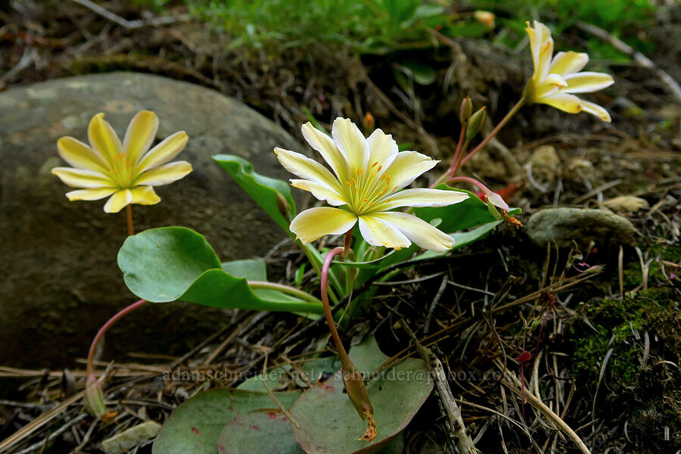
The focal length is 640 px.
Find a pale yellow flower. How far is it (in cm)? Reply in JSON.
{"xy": [365, 189], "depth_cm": 16.0}
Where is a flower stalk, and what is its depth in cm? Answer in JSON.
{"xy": [346, 362], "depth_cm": 14.7}
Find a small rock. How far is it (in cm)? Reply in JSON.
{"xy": [579, 228], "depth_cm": 19.2}
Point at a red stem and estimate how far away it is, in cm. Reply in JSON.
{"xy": [328, 308], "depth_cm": 14.9}
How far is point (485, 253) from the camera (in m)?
0.199
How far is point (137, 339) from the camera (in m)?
0.240
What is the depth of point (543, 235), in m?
0.195
